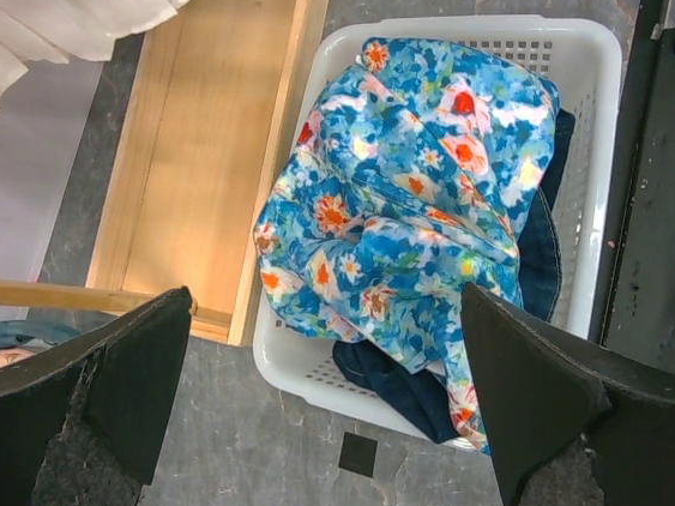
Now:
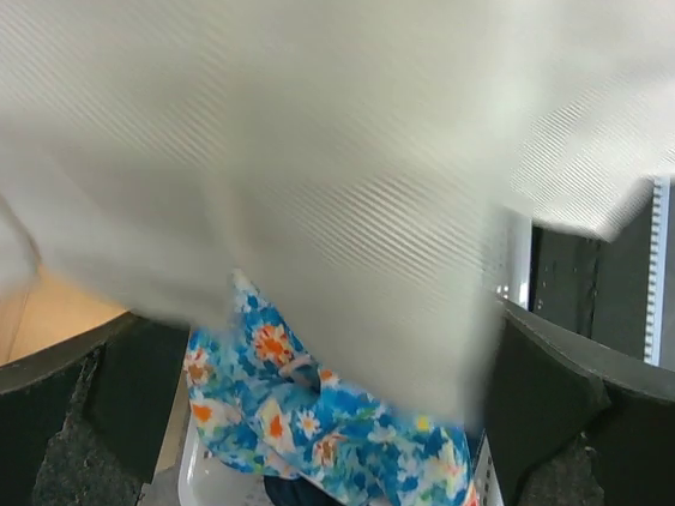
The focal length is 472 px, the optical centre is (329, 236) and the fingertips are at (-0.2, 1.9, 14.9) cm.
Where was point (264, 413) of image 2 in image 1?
[313, 263]
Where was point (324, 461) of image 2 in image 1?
[373, 313]
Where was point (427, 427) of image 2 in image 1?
[472, 271]
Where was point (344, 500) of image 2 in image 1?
[399, 358]
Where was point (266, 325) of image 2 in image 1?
[325, 196]
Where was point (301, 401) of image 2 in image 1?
[344, 247]
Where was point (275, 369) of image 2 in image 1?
[332, 236]
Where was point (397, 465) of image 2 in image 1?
[447, 319]
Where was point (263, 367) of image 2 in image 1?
[325, 239]
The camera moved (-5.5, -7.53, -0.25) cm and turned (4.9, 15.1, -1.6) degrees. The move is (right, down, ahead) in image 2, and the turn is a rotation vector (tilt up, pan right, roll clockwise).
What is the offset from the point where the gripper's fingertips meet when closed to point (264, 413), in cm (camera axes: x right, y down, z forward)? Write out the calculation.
Same point in image 1: (313, 263)
Lens distortion: small
Without the rotation = (313, 263) rotated by (-4.9, -15.1, 1.6) degrees = (182, 304)
Disparity in y = 304 - 413 = -109 px
Pixels from centre = 304 - 236 = 68 px
Depth = (focal length × move down - pixels from centre × move ahead) / disparity = (472 × (-7.53) - 68 × (-0.25)) / (-109) = (-3554.16 - (-17)) / (-109) = -3537.16 / (-109) = 32.5 cm
Right of the camera = (x - centre x) × depth / focal length = (264 - 329) × 32.5 / 472 = -4.5 cm
Down from the camera = (y - centre y) × depth / focal length = (413 - 236) × 32.5 / 472 = 12.2 cm
From the fingertips = (right, down, depth) - fingertips = (-4.5, 12.2, 32.5) - (-0.2, 1.9, 14.9) = (-4.3, 10.3, 17.6) cm
Would closing now pinch that exact spot? no
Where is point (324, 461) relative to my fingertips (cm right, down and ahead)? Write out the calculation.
Same point in image 1: (373, 313)
Lens distortion: small
Without the rotation = (373, 313) rotated by (-4.9, -15.1, 1.6) degrees = (244, 356)
Disparity in y = 356 - 461 = -105 px
Pixels from centre = 356 - 236 = 120 px
Depth = (focal length × move down - pixels from centre × move ahead) / disparity = (472 × (-7.53) - 120 × (-0.25)) / (-105) = (-3554.16 - (-30)) / (-105) = -3524.16 / (-105) = 33.6 cm
Right of the camera = (x - centre x) × depth / focal length = (324 - 329) × 33.6 / 472 = -0.4 cm
Down from the camera = (y - centre y) × depth / focal length = (461 - 236) × 33.6 / 472 = 16.0 cm
From the fingertips = (right, down, depth) - fingertips = (-0.4, 16.0, 33.6) - (-0.2, 1.9, 14.9) = (-0.2, 14.1, 18.7) cm
Would closing now pinch that exact spot? no
